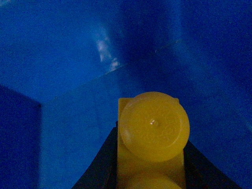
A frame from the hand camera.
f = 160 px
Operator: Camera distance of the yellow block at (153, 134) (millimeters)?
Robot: 65 mm
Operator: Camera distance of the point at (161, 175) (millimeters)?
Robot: 66 mm
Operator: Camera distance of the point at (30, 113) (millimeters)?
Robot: 291 mm
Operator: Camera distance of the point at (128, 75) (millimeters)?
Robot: 270 mm
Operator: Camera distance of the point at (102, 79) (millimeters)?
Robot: 284 mm
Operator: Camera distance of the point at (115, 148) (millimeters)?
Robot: 75 mm
